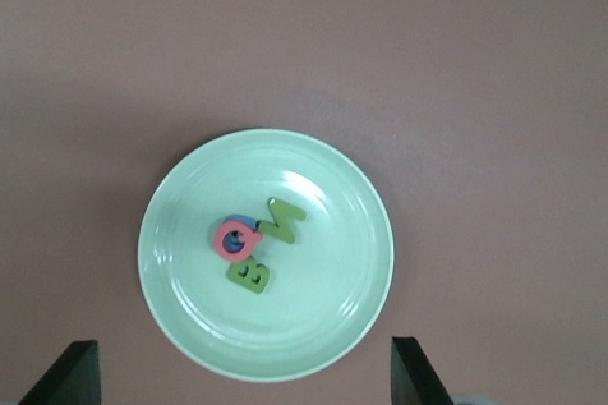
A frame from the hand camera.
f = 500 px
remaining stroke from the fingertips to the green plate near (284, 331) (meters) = 0.227
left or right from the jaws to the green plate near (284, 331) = right
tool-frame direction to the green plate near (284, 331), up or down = down
